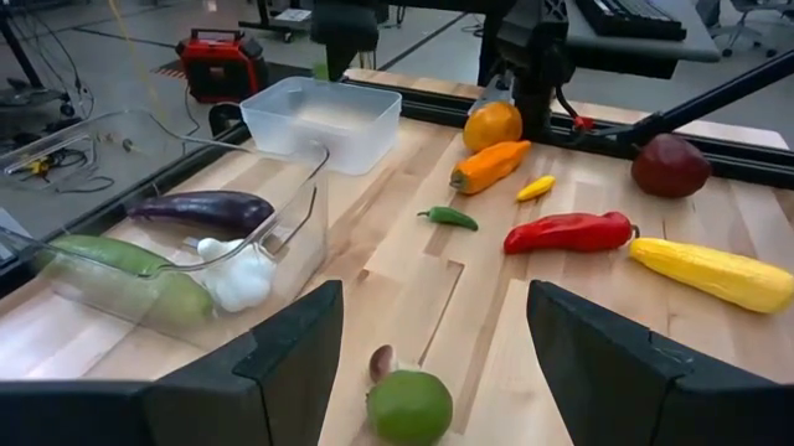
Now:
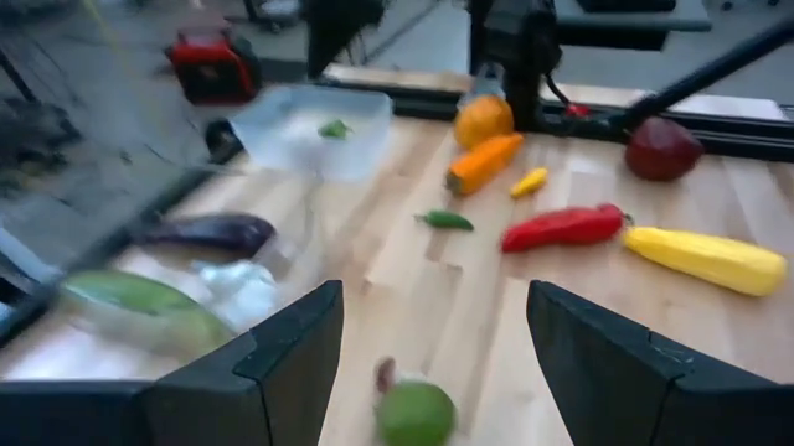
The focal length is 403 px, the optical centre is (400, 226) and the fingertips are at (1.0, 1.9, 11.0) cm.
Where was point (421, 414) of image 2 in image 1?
[416, 403]
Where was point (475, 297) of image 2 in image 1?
[476, 294]
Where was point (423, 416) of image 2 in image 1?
[418, 405]
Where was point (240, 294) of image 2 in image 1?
[233, 270]
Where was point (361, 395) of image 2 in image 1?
[354, 381]
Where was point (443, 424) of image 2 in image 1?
[439, 415]
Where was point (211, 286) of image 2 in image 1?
[204, 260]
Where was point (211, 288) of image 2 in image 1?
[204, 262]
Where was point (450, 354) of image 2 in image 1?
[448, 346]
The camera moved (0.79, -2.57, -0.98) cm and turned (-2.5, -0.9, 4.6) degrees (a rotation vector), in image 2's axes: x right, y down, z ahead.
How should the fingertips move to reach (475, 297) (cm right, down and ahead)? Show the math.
Match in image 1: (476, 294)
Lens distortion: small
Corrected for the turn = (476, 294) rotated by (2.5, 0.9, -4.6) degrees = (487, 270)
Parallax in y = 270 - 297 = -27 px
Pixels from centre = 270 - 226 = 44 px
Depth = (focal length × move down - pixels from centre × move ahead) / parallax = (403 × (-2.57) - 44 × (-0.98)) / (-27) = (-1035.71 - (-43.12)) / (-27) = -992.59 / (-27) = 36.8 cm
Right of the camera = (x - centre x) × depth / focal length = (475 - 400) × 36.8 / 403 = 6.8 cm
Down from the camera = (y - centre y) × depth / focal length = (297 - 226) × 36.8 / 403 = 6.5 cm
Offset = (right, down, depth) - fingertips = (6.8, 6.5, 36.8) - (1.0, 1.9, 11.0) = (5.8, 4.6, 25.8) cm
Between the fingers? no
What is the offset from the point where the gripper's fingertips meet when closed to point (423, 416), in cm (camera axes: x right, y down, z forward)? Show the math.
Match in image 1: (418, 405)
Lens distortion: small
Corrected for the turn = (418, 405) rotated by (2.5, 0.9, -4.6) degrees = (437, 382)
Parallax in y = 382 - 416 = -34 px
Pixels from centre = 382 - 226 = 156 px
Depth = (focal length × move down - pixels from centre × move ahead) / parallax = (403 × (-2.57) - 156 × (-0.98)) / (-34) = (-1035.71 - (-152.88)) / (-34) = -882.83 / (-34) = 26.0 cm
Right of the camera = (x - centre x) × depth / focal length = (423 - 400) × 26.0 / 403 = 1.5 cm
Down from the camera = (y - centre y) × depth / focal length = (416 - 226) × 26.0 / 403 = 12.3 cm
Offset = (right, down, depth) - fingertips = (1.5, 12.3, 26.0) - (1.0, 1.9, 11.0) = (0.5, 10.4, 15.0) cm
Between the fingers? no
